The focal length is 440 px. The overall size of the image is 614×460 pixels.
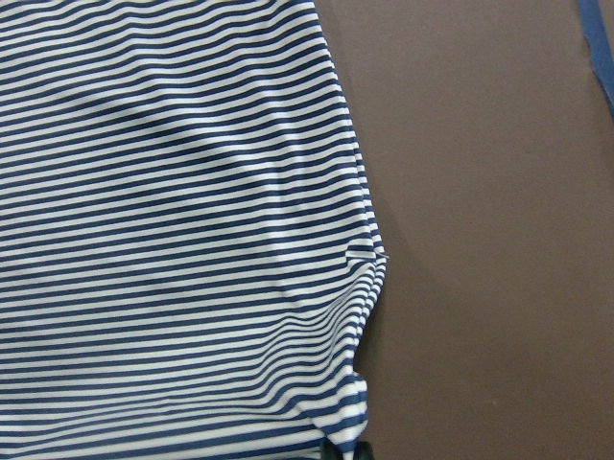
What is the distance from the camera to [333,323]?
211 mm

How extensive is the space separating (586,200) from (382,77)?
11.8 cm

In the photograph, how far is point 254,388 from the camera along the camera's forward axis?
0.710 ft

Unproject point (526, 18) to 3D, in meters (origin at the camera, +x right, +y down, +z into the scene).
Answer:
(0.109, -0.105, 0.220)

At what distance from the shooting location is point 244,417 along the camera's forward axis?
20.2 centimetres

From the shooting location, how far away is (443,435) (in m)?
0.226

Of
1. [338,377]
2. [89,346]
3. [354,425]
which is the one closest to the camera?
[354,425]

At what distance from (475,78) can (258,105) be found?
0.372ft

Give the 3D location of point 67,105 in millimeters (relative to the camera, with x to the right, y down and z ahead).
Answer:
(-140, -72, 258)

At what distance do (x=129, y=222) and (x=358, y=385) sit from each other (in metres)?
0.159

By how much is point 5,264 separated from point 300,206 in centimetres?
18.1

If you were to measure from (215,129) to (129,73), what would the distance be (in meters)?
0.060

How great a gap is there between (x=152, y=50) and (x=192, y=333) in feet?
0.523

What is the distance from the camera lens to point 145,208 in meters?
0.250

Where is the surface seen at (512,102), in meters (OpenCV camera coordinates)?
(0.102, -0.063, 0.221)

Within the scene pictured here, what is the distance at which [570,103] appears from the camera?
21.7cm

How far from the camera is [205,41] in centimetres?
24.8

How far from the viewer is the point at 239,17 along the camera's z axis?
0.801 ft

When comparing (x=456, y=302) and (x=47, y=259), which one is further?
(x=47, y=259)

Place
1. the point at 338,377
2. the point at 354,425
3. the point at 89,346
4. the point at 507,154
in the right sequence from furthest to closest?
the point at 89,346 → the point at 507,154 → the point at 338,377 → the point at 354,425

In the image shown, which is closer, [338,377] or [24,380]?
[338,377]

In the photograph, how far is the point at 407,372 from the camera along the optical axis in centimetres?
22.9
